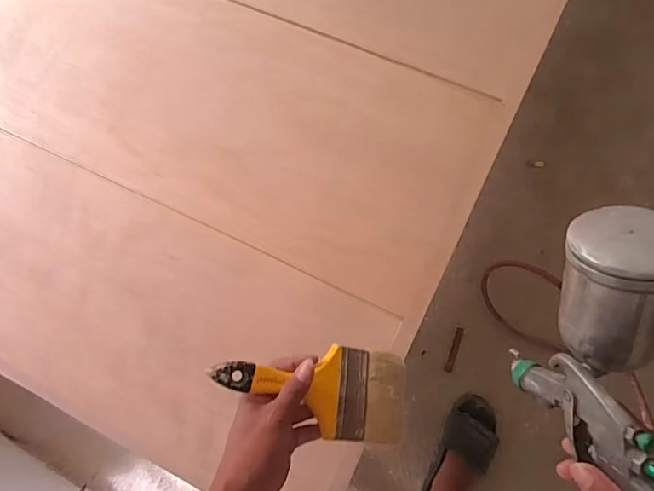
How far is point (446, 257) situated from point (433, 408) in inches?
28.67

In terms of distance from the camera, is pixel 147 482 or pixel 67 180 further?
pixel 147 482

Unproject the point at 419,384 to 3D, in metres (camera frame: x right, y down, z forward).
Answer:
(0.234, 0.353, 1.199)

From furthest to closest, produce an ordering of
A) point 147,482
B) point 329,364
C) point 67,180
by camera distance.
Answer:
point 147,482 → point 67,180 → point 329,364

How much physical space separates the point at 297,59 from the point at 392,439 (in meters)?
0.493

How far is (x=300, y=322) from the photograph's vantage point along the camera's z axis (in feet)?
2.070

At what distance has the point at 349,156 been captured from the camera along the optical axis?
62.5cm

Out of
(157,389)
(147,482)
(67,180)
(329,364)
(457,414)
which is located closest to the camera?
(329,364)

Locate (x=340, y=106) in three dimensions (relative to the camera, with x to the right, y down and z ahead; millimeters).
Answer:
(18, -184, 631)

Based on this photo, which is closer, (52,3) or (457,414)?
(52,3)

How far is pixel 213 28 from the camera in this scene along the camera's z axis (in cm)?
64.9

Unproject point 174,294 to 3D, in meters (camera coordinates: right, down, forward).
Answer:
(-0.204, 0.065, 0.633)

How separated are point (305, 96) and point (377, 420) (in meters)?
0.417

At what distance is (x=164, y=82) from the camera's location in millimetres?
654

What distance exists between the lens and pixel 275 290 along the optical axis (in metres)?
0.636

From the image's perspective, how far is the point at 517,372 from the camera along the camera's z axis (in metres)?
0.413

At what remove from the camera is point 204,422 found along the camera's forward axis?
2.013 feet

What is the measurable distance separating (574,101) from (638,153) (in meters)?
0.208

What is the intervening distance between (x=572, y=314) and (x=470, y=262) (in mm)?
847

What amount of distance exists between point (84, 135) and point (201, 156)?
0.643 ft

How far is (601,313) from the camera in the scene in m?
0.342

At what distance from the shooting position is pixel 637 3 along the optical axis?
1.167 meters

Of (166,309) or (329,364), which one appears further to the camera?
(166,309)
